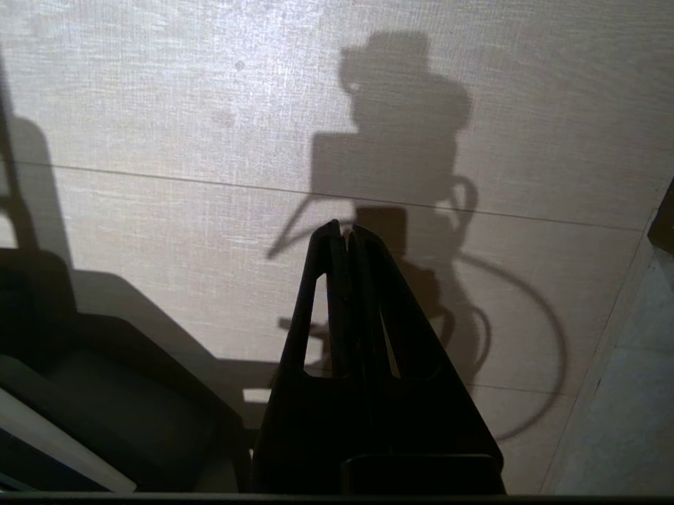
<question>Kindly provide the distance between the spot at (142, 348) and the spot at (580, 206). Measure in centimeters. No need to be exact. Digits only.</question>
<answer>48</answer>
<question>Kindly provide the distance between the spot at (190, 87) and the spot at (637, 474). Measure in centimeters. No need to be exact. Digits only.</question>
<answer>69</answer>
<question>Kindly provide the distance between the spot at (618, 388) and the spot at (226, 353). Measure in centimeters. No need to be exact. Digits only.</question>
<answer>45</answer>
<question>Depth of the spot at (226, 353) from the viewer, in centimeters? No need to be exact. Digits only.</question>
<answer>50</answer>
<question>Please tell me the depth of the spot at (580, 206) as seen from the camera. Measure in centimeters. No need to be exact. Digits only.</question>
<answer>44</answer>
